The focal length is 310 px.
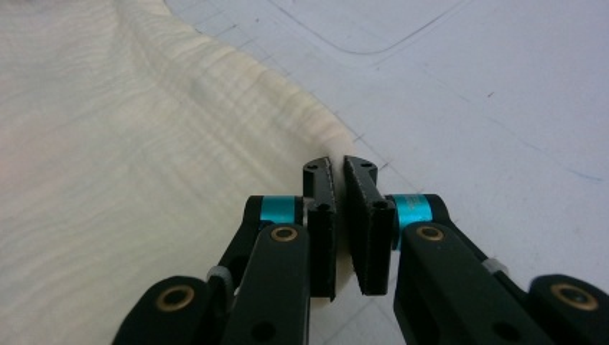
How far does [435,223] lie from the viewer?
0.073 metres

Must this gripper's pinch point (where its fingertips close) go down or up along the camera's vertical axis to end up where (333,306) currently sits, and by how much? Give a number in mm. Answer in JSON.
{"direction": "down", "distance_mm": 45}

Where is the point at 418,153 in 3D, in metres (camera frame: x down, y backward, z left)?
(-0.009, -0.149, -0.055)

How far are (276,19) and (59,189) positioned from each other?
15.7 centimetres

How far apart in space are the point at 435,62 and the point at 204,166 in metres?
0.139

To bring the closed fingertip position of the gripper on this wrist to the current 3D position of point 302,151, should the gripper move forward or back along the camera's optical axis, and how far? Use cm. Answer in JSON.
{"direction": "forward", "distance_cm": 2.8}

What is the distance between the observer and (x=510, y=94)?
0.163 m

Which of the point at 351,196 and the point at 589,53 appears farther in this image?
the point at 589,53

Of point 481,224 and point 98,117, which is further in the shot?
point 98,117

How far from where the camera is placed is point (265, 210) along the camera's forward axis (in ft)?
0.274

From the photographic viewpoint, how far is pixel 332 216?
0.076 metres

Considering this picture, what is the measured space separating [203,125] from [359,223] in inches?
4.28

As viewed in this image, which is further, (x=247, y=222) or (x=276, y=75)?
(x=276, y=75)

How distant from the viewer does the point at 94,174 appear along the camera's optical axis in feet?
0.507

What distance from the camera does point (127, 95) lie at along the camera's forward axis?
179mm

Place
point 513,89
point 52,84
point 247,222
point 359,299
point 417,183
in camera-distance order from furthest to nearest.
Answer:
1. point 52,84
2. point 513,89
3. point 417,183
4. point 359,299
5. point 247,222

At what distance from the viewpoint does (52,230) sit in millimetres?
142

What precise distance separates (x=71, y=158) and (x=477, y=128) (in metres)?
0.207

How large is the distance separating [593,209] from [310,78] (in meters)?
0.144

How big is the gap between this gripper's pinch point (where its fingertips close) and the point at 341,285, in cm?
3.5

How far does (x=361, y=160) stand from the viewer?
0.105m

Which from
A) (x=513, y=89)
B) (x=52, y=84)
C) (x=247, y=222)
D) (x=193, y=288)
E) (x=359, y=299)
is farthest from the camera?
(x=52, y=84)

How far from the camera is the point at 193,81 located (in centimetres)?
17.1

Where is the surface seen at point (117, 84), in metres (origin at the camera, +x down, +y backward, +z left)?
(-0.052, -0.184, 0.111)

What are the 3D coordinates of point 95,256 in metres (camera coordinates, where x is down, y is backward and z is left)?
(0.037, -0.134, 0.091)

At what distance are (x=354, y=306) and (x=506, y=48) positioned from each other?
0.168m

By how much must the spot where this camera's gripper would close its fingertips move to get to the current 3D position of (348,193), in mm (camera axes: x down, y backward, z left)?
(0, 13, -5)
